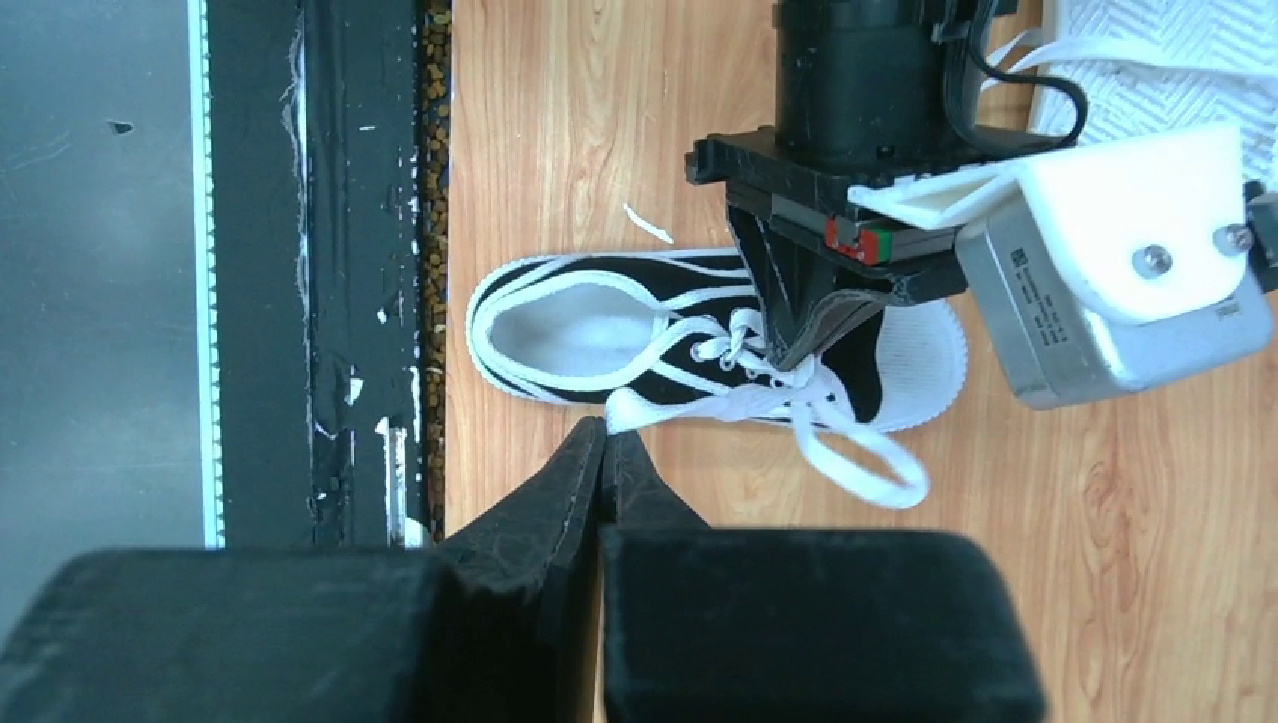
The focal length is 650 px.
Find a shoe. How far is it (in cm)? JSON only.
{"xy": [623, 332], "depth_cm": 30.7}
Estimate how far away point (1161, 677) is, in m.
0.35
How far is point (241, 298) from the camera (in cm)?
36.4
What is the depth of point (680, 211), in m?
0.35
